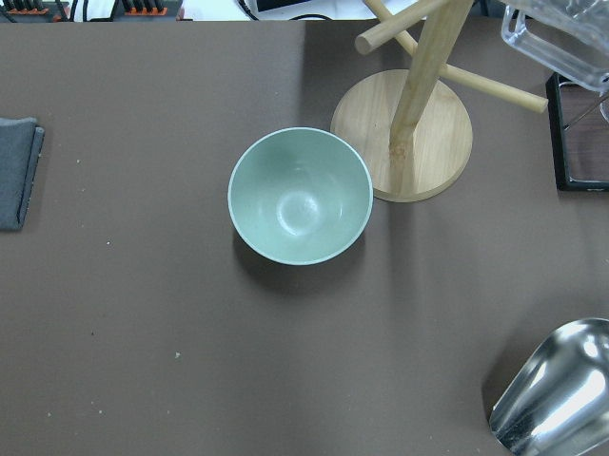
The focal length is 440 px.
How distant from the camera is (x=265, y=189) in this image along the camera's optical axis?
1.471ft

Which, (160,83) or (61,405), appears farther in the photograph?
(160,83)

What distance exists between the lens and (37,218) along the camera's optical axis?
18.58 inches

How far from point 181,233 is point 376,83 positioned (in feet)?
0.880

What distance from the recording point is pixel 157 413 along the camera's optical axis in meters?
0.420

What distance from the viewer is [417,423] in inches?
16.19

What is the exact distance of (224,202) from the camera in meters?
0.470

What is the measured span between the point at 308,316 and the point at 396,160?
0.613ft

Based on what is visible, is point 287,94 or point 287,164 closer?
point 287,164

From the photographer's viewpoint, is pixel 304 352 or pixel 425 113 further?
pixel 425 113

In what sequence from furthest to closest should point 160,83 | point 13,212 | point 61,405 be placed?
point 160,83 → point 13,212 → point 61,405

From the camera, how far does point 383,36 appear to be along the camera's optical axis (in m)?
0.229

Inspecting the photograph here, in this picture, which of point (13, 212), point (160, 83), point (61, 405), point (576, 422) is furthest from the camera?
point (160, 83)

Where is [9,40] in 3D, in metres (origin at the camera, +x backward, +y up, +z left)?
(-0.528, 0.225, 0.358)

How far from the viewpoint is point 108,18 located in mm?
602

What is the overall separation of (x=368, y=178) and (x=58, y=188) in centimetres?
33.6

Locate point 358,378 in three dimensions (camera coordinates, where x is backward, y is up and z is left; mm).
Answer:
(-422, -146, -50)

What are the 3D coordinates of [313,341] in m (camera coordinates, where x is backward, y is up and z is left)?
(-0.432, -0.113, -0.008)

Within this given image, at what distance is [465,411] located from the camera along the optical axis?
0.413m

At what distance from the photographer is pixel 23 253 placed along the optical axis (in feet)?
1.519

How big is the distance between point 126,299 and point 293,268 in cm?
17.3

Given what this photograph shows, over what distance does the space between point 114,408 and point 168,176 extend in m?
0.239

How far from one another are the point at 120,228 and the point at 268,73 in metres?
0.239
